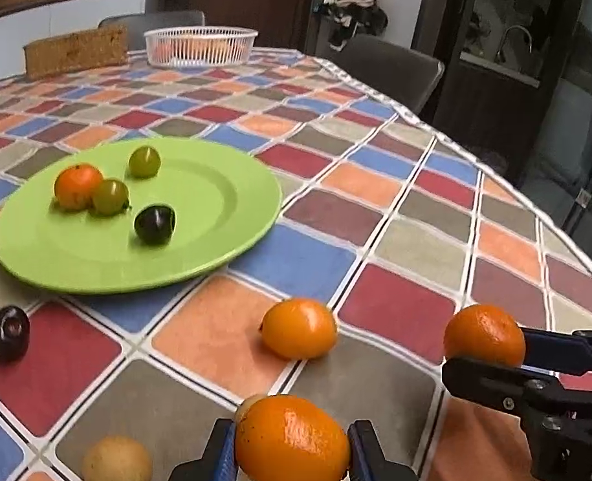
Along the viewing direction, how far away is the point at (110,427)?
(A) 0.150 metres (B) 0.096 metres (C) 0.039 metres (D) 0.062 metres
A
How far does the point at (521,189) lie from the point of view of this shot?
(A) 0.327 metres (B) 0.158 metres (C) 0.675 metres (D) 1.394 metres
D
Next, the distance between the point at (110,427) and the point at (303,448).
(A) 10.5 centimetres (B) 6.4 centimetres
A
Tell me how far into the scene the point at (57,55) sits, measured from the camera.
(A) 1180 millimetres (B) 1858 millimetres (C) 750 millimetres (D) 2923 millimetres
C
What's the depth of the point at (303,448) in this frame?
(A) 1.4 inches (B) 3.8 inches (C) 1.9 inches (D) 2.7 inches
B
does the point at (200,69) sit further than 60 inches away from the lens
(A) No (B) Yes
A
